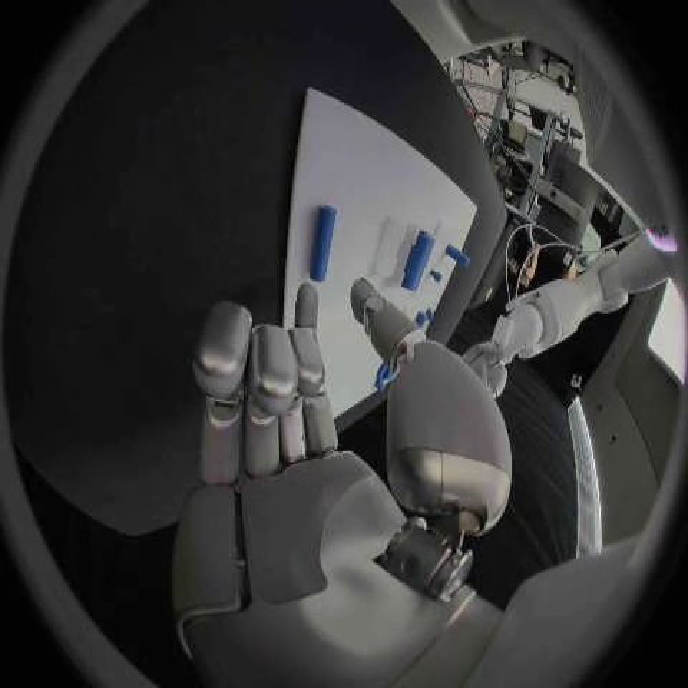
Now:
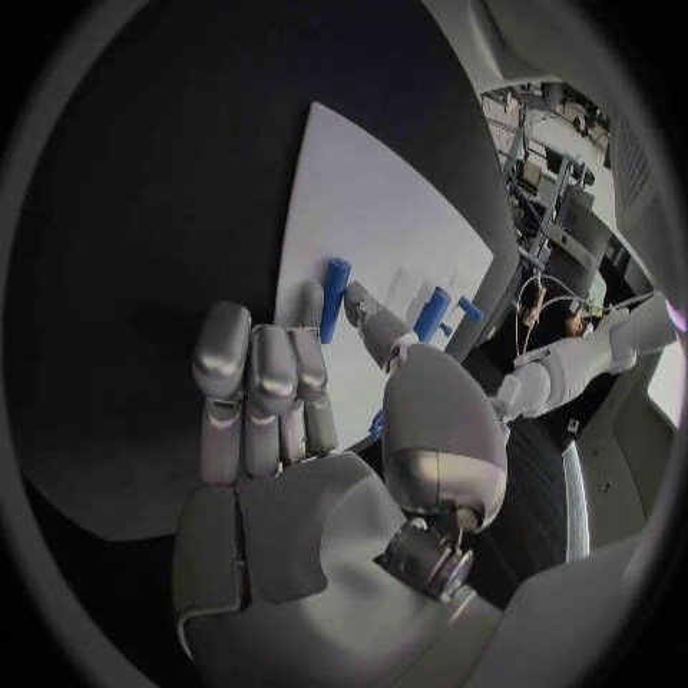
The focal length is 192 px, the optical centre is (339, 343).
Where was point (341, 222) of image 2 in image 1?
[336, 180]
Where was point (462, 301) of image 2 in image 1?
[449, 249]
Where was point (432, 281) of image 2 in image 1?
[416, 225]
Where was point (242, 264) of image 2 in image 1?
[262, 217]
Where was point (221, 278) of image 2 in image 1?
[245, 230]
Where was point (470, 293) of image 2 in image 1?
[458, 243]
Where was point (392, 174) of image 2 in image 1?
[373, 139]
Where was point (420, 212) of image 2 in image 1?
[400, 169]
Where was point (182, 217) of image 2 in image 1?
[215, 182]
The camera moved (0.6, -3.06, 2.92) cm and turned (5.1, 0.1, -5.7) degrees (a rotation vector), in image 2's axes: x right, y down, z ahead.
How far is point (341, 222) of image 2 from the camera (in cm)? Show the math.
In image 1: (336, 180)
Lens distortion: too large to triangulate
Depth ≈ 10.9 cm
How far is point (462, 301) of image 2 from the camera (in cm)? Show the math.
In image 1: (449, 249)
Lens distortion: too large to triangulate
Depth ≈ 26.1 cm
